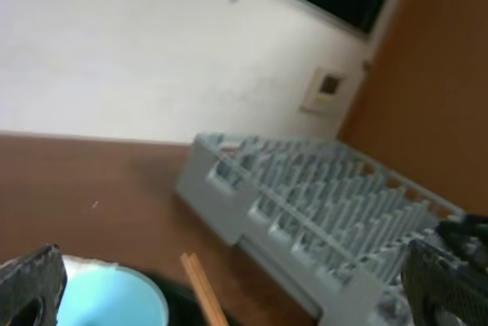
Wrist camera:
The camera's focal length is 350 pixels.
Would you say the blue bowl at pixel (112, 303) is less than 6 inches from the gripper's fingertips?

no

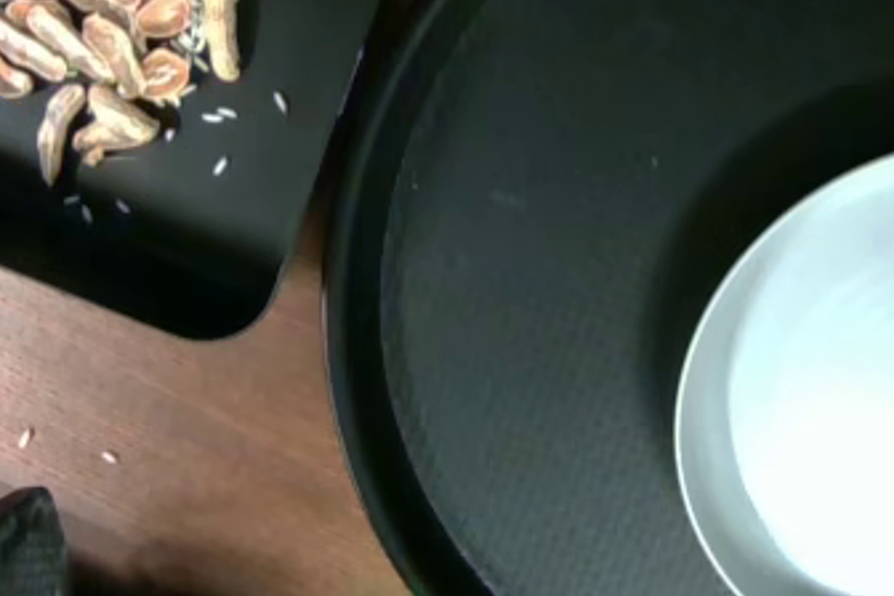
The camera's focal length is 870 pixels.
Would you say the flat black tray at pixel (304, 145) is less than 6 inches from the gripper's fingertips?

no

